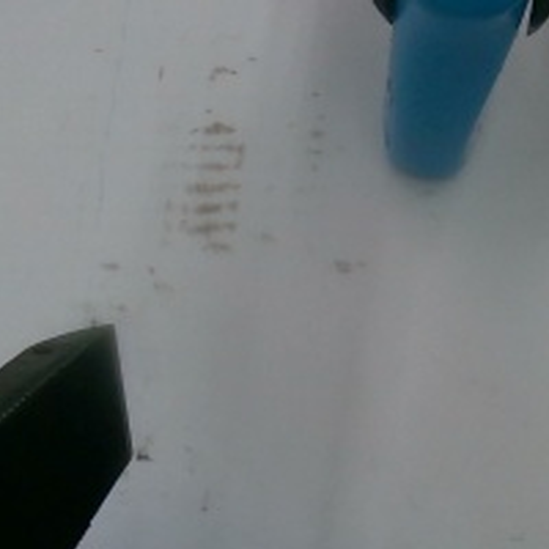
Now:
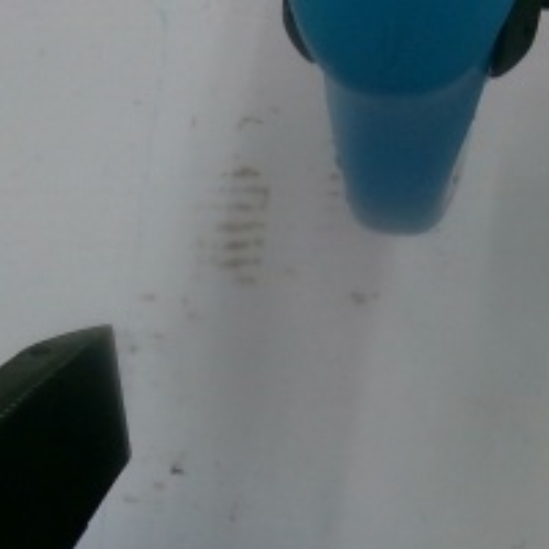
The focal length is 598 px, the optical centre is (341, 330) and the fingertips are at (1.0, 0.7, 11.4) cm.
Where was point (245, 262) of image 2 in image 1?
[218, 227]
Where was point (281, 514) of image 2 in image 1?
[259, 505]
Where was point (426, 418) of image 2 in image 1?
[419, 400]
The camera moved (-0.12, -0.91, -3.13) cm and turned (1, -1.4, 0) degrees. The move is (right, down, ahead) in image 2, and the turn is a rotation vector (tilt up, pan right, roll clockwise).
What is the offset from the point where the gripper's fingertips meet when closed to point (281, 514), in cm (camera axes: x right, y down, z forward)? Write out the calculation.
In image 1: (259, 505)
Lens distortion: small
With the camera's turn undone = (259, 505) rotated by (-1, 1.4, 0) degrees = (273, 516)
Shift in x = 273 - 281 = -8 px, too small to triangulate
Depth: about 33.8 cm
Right of the camera = (x - centre x) * depth / focal length = (281 - 341) * 33.8 / 598 = -3.4 cm
Down from the camera = (y - centre y) * depth / focal length = (514 - 330) * 33.8 / 598 = 10.4 cm
From the fingertips = (right, down, depth) - fingertips = (-3.4, 10.4, 33.8) - (1.0, 0.7, 11.4) = (-4.4, 9.7, 22.4) cm
Between the fingers? no
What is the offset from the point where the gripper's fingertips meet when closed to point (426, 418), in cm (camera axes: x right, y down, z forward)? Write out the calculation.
In image 1: (419, 400)
Lens distortion: small
With the camera's turn undone = (419, 400) rotated by (-1, 1.4, 0) degrees = (434, 411)
Shift in x = 434 - 426 = 8 px, too small to triangulate
Depth: about 33.9 cm
Right of the camera = (x - centre x) * depth / focal length = (426 - 341) * 33.9 / 598 = 4.8 cm
Down from the camera = (y - centre y) * depth / focal length = (418 - 330) * 33.9 / 598 = 5.0 cm
From the fingertips = (right, down, depth) - fingertips = (4.8, 5.0, 33.9) - (1.0, 0.7, 11.4) = (3.8, 4.3, 22.5) cm
Between the fingers? no
